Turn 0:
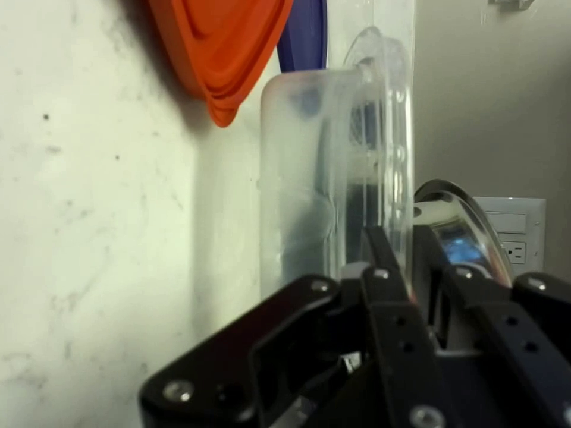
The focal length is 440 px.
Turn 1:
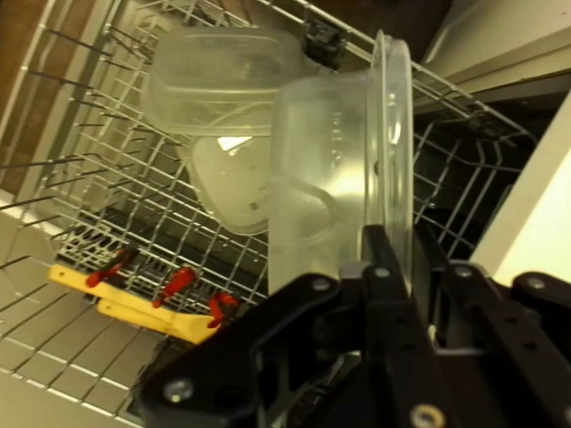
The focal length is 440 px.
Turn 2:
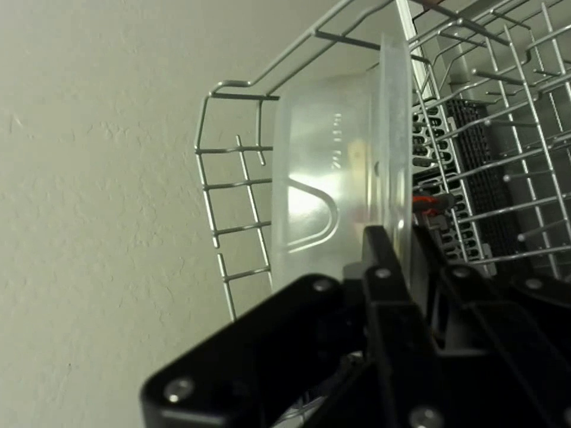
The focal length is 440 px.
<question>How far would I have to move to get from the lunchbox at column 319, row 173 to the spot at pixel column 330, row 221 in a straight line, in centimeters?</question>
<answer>2.2</answer>
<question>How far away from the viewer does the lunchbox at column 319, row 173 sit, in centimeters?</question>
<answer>18.9</answer>
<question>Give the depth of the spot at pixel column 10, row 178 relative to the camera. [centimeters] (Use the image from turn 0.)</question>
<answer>11.4</answer>
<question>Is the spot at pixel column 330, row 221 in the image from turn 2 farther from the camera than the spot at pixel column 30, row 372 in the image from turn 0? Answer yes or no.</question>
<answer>yes</answer>
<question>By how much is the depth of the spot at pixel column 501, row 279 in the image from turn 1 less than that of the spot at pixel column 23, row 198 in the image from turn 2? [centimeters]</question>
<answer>14.0</answer>
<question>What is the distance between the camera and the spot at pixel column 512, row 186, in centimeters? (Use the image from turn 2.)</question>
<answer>35.8</answer>
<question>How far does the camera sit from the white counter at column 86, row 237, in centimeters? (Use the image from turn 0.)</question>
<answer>13.9</answer>
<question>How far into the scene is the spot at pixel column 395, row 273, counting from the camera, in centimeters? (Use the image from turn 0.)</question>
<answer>13.1</answer>
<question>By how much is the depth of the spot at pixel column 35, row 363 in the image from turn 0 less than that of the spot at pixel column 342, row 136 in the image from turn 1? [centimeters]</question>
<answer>8.0</answer>
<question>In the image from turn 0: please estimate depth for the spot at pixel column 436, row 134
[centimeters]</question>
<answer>62.9</answer>
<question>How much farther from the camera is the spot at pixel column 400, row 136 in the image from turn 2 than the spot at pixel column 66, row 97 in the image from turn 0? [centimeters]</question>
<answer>3.7</answer>
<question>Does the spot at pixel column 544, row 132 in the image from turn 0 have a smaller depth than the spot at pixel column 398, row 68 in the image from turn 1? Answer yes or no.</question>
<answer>no</answer>
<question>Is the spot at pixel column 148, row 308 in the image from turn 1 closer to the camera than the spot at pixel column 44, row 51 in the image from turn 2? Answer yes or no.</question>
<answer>no</answer>
